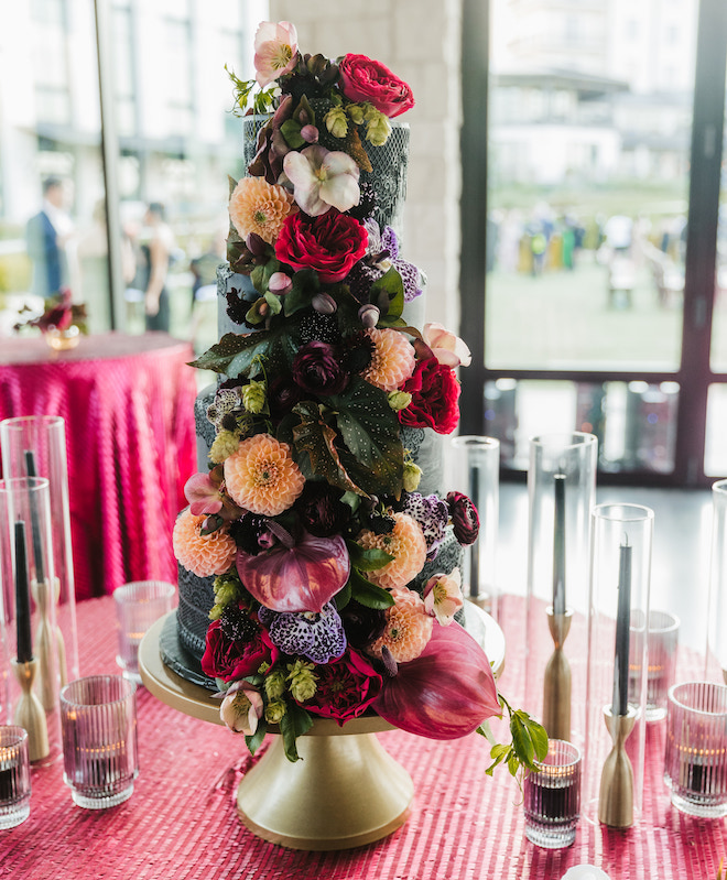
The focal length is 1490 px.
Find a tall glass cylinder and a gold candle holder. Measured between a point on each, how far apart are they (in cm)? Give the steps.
Tall glass cylinder: pixel (617, 661), depth: about 155.2 cm
Gold candle holder: pixel (557, 680), depth: about 172.2 cm
Offset across the image: about 6.2 cm
Depth offset = 172.2 - 155.2 = 17.0 cm
Straight-line distance = sqrt(offset across the image^2 + depth offset^2) = sqrt(6.2^2 + 17.0^2) = 18.1 cm
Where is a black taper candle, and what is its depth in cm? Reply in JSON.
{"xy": [622, 634], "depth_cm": 154.5}
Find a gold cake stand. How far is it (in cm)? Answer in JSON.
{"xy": [327, 768], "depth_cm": 161.0}
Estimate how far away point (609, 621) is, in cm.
155.6
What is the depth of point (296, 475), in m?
1.447
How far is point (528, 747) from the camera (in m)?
1.491
